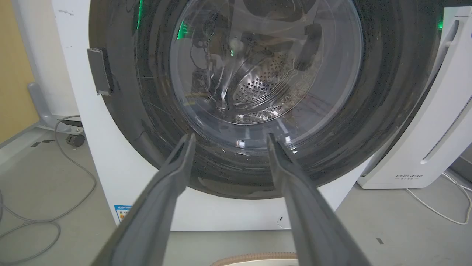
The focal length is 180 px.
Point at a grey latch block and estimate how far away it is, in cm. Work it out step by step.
Position in the image: (98, 71)
Endpoints: (96, 47), (106, 94)
Apparent size = √((106 − 96)² + (94 − 47)²) = 48 px
True size ≈ 6.0 cm
Distance = focal length × true size / apparent size = 180 × 6.0 / 48 = 22.5 cm
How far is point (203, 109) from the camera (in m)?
0.349
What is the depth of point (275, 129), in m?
0.388
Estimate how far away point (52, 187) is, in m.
0.591
